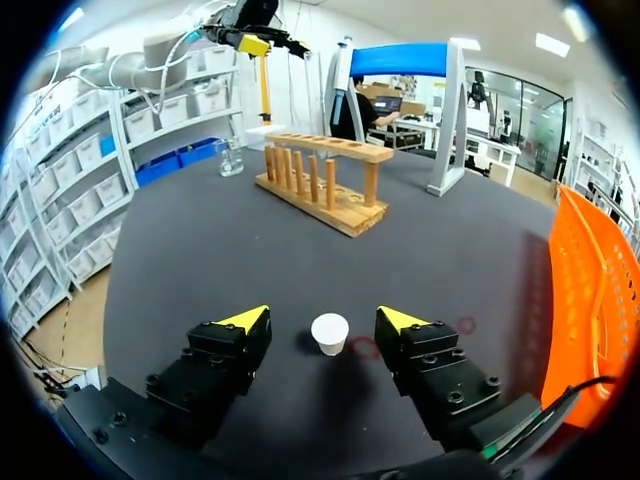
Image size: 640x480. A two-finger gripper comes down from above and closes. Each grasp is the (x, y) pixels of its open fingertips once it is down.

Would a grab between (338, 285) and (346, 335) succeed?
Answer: No

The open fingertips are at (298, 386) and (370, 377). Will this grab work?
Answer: No

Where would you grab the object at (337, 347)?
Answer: [[298, 344], [364, 339]]

